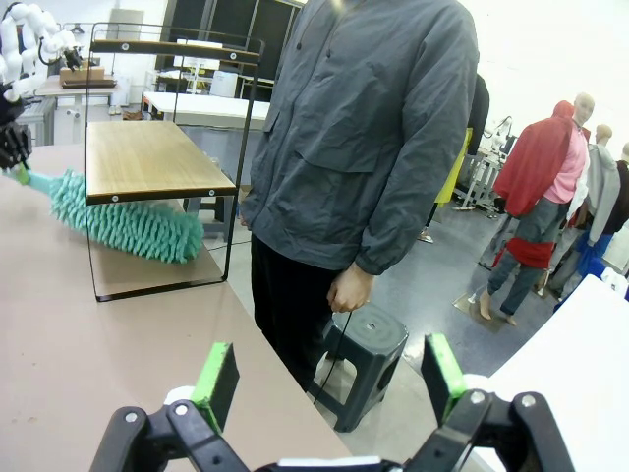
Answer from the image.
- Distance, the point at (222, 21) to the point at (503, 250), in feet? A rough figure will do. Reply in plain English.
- Just about 20 ft.
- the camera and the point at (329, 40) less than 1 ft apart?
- No.
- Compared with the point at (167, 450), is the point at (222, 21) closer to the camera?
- No.
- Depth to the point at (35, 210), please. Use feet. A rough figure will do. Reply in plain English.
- It's 2 ft away.
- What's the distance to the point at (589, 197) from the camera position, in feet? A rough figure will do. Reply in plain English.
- Somewhere near 8 ft.
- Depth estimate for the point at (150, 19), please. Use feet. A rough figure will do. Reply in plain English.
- Maybe 15 ft.
